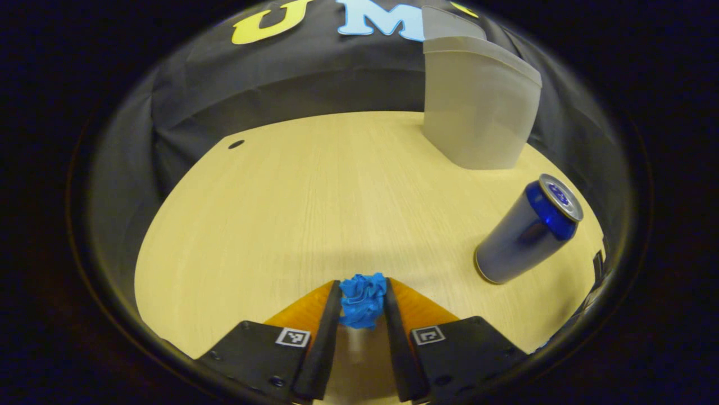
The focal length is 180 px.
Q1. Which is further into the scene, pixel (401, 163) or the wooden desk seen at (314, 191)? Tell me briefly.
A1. Farther: pixel (401, 163)

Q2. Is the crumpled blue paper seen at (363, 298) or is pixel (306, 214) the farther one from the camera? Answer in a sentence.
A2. It would be pixel (306, 214).

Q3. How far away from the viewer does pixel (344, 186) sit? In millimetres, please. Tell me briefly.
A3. 255mm from the camera.

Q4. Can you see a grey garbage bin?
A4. Yes.

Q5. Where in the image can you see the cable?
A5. This image doesn't seem to have a cable in it.

